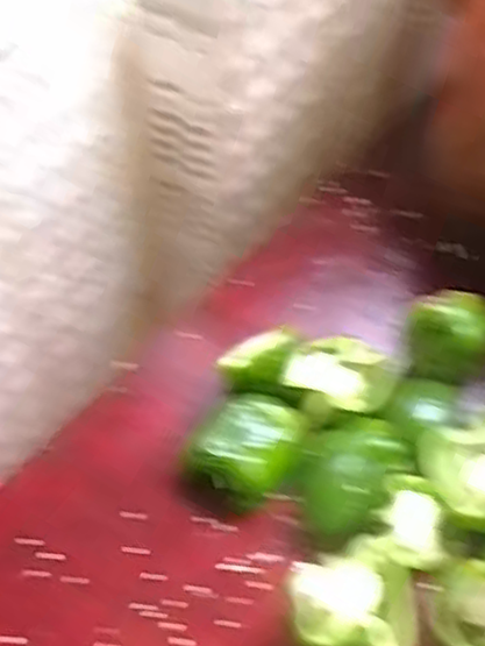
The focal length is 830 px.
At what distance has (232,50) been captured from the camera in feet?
2.513

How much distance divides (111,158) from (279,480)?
1.194ft

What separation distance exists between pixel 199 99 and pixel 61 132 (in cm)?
13.6

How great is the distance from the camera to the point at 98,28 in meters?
0.742

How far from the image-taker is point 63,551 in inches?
23.37

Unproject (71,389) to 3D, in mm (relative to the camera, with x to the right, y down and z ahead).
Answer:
(-191, 77, 924)

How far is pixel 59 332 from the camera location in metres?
0.864

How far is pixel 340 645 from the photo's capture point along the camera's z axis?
51.6 centimetres

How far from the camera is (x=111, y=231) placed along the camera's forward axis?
0.858 meters

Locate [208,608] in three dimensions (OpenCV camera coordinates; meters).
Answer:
(-0.024, 0.202, 0.561)

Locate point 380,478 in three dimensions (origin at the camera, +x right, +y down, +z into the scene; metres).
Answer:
(0.100, 0.114, 0.585)

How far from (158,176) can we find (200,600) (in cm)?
46.2

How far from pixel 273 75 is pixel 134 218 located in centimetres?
19.5

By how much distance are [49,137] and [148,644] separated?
0.433 meters

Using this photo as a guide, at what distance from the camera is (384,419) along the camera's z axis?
2.091 ft

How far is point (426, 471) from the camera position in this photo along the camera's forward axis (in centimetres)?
59.8

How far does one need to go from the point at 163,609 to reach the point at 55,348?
15.03 inches

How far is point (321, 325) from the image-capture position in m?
0.837
